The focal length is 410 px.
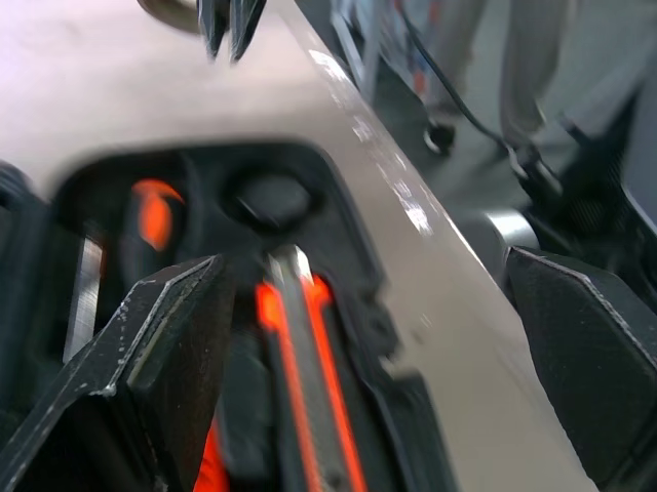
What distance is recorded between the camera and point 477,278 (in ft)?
0.656

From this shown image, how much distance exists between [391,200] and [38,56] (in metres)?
0.272

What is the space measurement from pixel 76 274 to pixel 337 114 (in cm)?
18.5

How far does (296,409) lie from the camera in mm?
136

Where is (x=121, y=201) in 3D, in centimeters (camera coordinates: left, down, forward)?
(10.1, -2.2, 19.8)

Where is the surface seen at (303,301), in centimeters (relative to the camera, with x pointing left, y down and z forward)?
(1.0, 2.2, 16.2)

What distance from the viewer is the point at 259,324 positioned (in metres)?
0.159

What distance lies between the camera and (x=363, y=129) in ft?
0.876

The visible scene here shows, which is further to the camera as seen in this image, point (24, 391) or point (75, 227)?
point (75, 227)

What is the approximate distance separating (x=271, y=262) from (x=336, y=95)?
16.4cm

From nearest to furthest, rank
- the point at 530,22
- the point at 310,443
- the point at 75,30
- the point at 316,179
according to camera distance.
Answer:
the point at 310,443 < the point at 316,179 < the point at 75,30 < the point at 530,22

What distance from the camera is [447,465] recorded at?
0.403 feet

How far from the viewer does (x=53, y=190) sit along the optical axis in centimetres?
18.3

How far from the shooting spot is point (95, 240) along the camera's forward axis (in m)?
0.178

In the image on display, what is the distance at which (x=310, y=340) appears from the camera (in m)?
0.151

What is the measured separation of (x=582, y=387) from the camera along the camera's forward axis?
0.230 ft

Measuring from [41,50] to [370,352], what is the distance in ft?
1.054

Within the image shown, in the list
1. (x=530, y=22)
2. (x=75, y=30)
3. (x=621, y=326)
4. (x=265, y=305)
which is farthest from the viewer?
(x=530, y=22)

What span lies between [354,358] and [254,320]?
42 millimetres

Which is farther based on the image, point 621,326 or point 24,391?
point 24,391

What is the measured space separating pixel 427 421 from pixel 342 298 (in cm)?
5.5

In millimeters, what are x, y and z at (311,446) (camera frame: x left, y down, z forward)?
(5, 64, 129)
